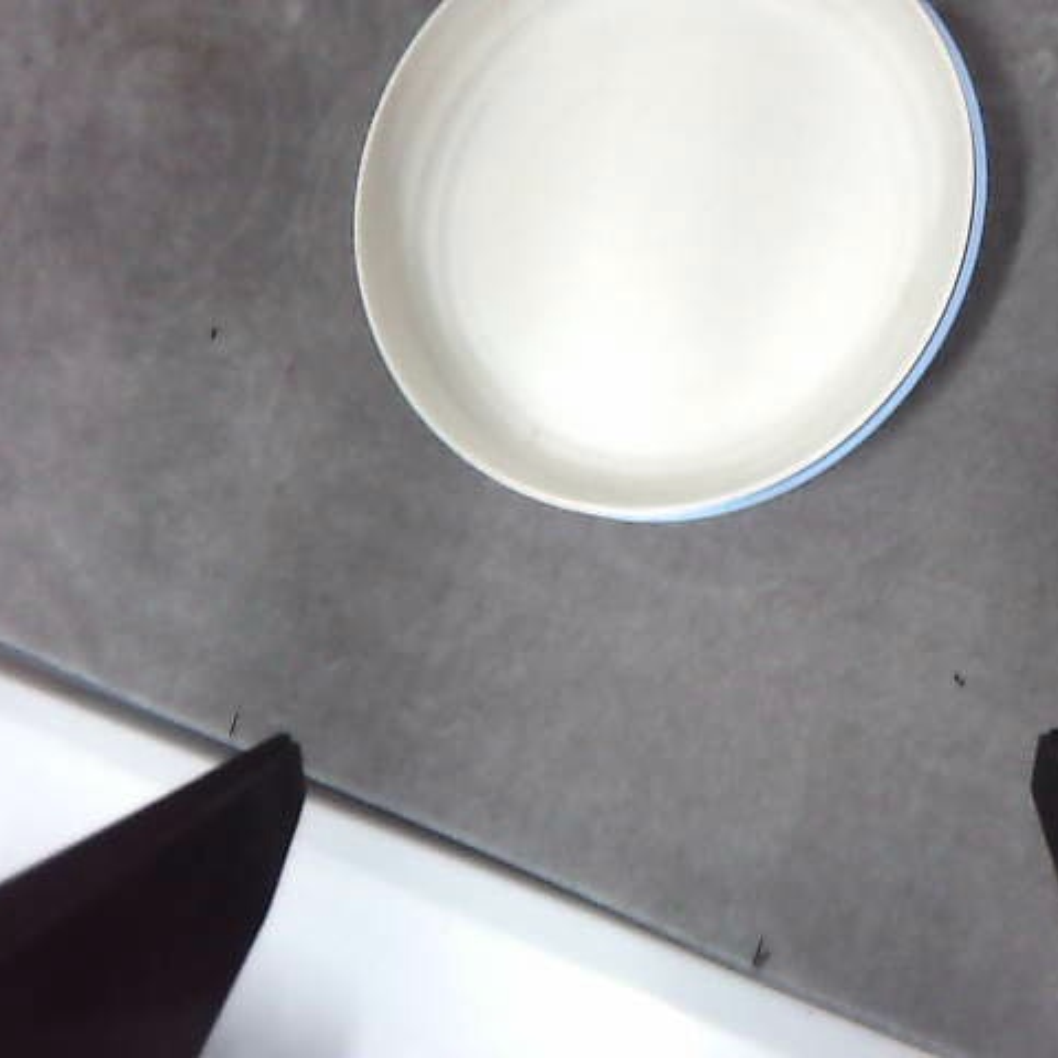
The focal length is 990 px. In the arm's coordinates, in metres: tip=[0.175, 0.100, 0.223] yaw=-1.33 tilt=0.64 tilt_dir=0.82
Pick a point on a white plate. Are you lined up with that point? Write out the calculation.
White plate: pixel (662, 241)
Spot straight below the gripper: (911, 718)
Error right in the picture ≈ -0.078 m
Error up in the picture ≈ 0.161 m
Picture right, in the arm's axes = (cos(yaw), sin(yaw)) = (cos(-1.33), sin(-1.33)) = (0.238, -0.971)
Picture up, in the arm's axes = (-sin(yaw), cos(yaw)) = (0.971, 0.238)
Move = error right × picture right + error up × picture up = -0.078 × (0.238, -0.971) + 0.161 × (0.971, 0.238) = (0.138, 0.114) m
New position = tip + move = (0.175, 0.100) + (0.138, 0.114) = (0.313, 0.214) m
Distance to move = √(0.138² + 0.114²) = 0.179 m
Lined up (within 0.02 m)? 0.179 ≥ 0.02, so no
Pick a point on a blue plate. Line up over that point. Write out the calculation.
Blue plate: pixel (962, 241)
Spot straight below the gripper: (911, 718)
Error right in the picture ≈ 0.022 m
Error up in the picture ≈ 0.144 m
Picture right, in the arm's axes = (cos(yaw), sin(yaw)) = (cos(-1.33), sin(-1.33)) = (0.238, -0.971)
Picture up, in the arm's axes = (-sin(yaw), cos(yaw)) = (0.971, 0.238)
Move = error right × picture right + error up × picture up = 0.022 × (0.238, -0.971) + 0.144 × (0.971, 0.238) = (0.145, 0.013) m
New position = tip + move = (0.175, 0.100) + (0.145, 0.013) = (0.320, 0.113) m
Distance to move = √(0.145² + 0.013²) = 0.146 m
Already lined up (within 0.02 m)? 0.146 ≥ 0.02, so no
